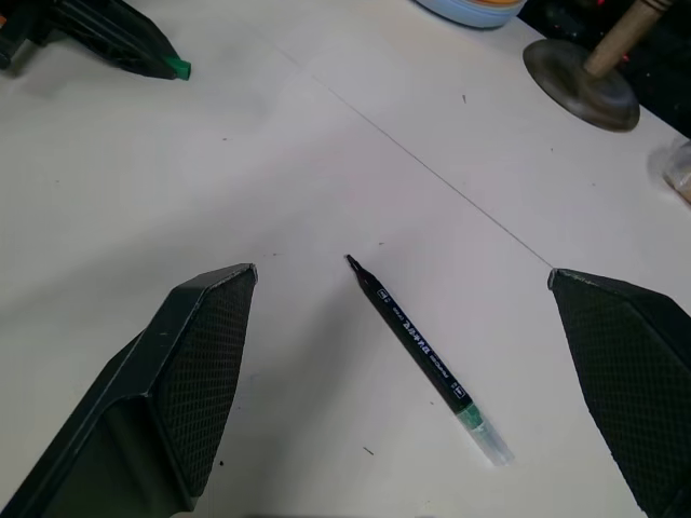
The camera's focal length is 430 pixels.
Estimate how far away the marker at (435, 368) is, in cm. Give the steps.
Real span ≈ 13.9 cm
Endpoints: (349, 254), (506, 463)
Span in the image = √((506 − 349)² + (463 − 254)²) = 261 px
Depth = focal length × real span / span in the image = 430 × 13.9 / 261 = 22.9 cm
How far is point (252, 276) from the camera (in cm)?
10.2
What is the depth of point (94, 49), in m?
0.26
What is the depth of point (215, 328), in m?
0.08
